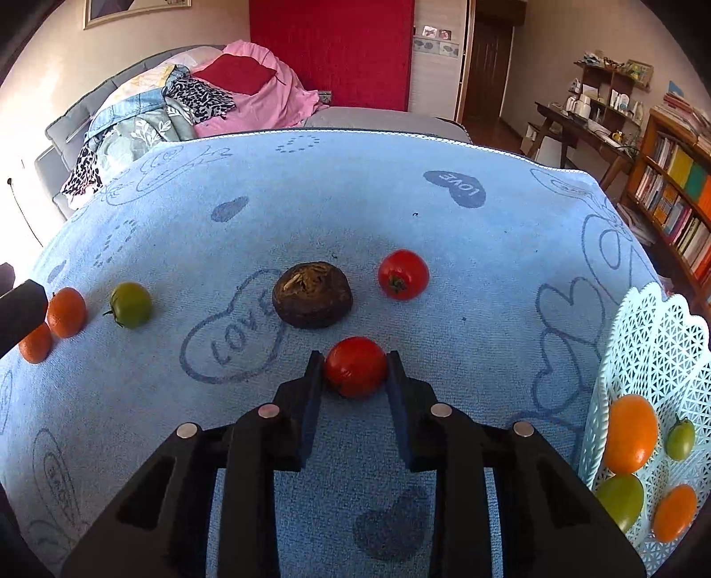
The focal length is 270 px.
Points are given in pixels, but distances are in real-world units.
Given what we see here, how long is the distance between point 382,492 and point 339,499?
0.060 ft

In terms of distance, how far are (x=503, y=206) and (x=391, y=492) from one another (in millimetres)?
242

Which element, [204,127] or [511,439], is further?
[204,127]

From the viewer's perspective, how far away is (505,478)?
55 millimetres

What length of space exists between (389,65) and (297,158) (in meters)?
2.701

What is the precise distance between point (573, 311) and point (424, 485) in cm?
15.1

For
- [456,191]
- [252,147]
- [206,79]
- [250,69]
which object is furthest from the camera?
[250,69]

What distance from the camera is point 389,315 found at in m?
0.148

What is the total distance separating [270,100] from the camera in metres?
1.208

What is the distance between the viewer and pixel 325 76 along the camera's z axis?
6.978 feet

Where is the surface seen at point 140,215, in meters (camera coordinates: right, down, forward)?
(-0.221, -0.079, 0.215)

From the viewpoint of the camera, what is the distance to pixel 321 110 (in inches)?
66.47

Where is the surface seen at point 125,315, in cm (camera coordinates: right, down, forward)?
(-13.9, 1.5, 12.4)

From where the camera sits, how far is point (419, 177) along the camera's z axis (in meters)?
0.253

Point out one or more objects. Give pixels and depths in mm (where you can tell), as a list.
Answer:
- red tomato (356,372): 108 mm
- green tomato (130,305): 126 mm
- dark brown fruit (312,295): 131 mm
- blue towel (311,200): 220 mm
- white lattice basket (653,338)

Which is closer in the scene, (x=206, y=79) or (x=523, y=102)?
(x=206, y=79)

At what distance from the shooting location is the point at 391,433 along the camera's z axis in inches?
4.27

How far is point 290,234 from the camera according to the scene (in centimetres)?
19.2
